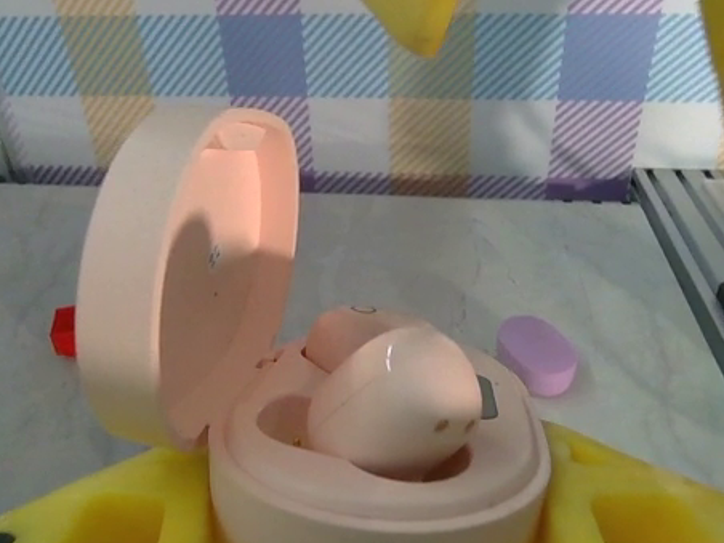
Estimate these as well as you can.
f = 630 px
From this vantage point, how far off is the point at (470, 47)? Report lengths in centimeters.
62 cm

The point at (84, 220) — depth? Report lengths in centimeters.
62 cm

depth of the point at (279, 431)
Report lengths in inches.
3 in

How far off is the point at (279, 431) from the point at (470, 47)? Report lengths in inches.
24 in

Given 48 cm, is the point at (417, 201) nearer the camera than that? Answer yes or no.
no

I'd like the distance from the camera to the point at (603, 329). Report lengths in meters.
0.46 m

